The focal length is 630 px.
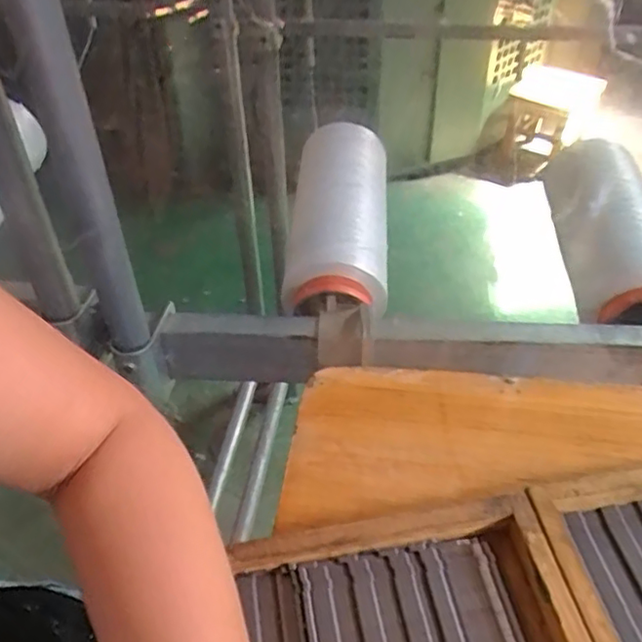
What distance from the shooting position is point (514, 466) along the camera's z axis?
0.414m

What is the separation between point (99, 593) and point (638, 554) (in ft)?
0.961

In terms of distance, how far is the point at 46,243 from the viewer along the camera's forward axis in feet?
1.680

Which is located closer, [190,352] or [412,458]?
[412,458]

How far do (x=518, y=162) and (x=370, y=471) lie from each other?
2.021 metres

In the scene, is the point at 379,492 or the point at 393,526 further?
the point at 379,492

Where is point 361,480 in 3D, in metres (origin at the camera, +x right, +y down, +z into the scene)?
(0.027, 0.105, 0.415)

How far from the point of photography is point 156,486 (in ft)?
0.982

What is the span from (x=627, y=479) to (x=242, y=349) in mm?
328

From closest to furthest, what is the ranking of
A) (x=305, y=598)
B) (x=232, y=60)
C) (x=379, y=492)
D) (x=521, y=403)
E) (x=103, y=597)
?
(x=103, y=597) → (x=305, y=598) → (x=379, y=492) → (x=521, y=403) → (x=232, y=60)

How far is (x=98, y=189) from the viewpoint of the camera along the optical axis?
1.489ft

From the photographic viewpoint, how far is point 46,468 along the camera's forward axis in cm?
28.9

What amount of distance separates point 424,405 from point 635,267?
1.187 feet

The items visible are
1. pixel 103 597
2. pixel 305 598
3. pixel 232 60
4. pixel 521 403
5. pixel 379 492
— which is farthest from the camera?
pixel 232 60

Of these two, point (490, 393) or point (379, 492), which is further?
point (490, 393)

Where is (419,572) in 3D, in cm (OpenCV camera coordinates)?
(5.6, 14.3, 35.9)

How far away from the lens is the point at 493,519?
0.364m

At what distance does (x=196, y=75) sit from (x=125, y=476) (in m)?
1.098

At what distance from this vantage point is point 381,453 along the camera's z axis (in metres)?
0.429

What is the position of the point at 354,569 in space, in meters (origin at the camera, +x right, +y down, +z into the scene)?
(0.019, 0.142, 0.360)

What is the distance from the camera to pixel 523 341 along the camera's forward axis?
0.553 m

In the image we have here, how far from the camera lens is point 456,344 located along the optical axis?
21.37 inches

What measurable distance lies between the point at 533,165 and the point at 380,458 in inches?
76.83
